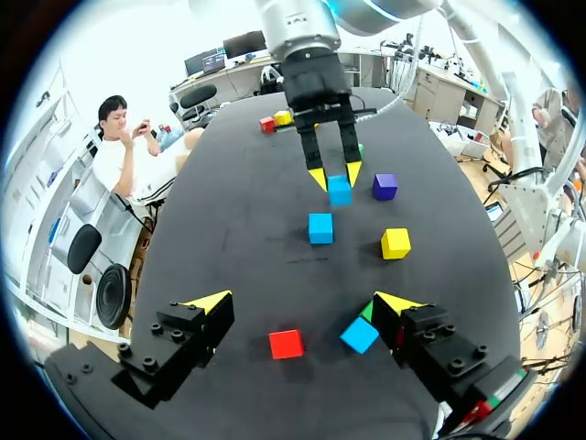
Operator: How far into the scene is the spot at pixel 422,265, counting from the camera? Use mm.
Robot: 229 mm.
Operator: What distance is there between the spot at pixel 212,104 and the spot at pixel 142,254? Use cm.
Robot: 236.1 cm.
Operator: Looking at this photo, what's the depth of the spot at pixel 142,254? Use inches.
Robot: 43.4 in.
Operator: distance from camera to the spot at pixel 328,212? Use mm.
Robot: 294 mm.
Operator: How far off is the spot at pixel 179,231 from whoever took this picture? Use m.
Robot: 0.305 m.
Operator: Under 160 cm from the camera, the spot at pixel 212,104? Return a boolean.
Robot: False
